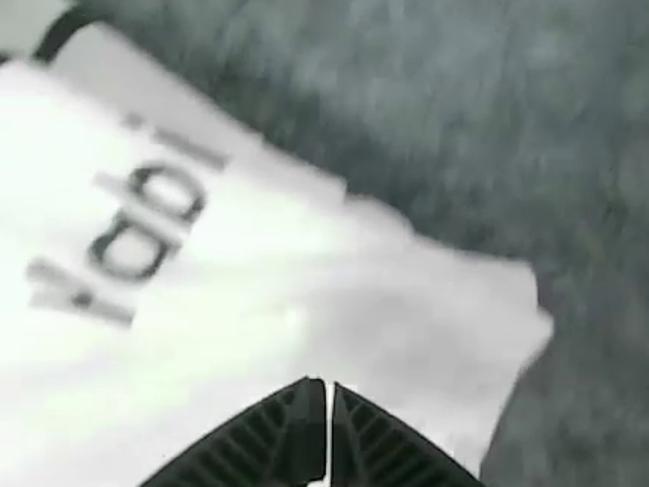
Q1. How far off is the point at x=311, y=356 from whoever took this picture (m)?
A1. Roughly 0.157 meters.

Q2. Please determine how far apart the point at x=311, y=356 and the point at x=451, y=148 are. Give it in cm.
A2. Around 5.8 centimeters, point to point.

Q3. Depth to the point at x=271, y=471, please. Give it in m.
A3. 0.112 meters or so.

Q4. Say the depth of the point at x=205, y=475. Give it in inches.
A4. About 4.1 inches from the camera.

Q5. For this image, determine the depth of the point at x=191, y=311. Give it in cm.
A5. Its depth is about 15.8 centimeters.

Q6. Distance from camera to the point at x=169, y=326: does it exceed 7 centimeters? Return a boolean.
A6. true

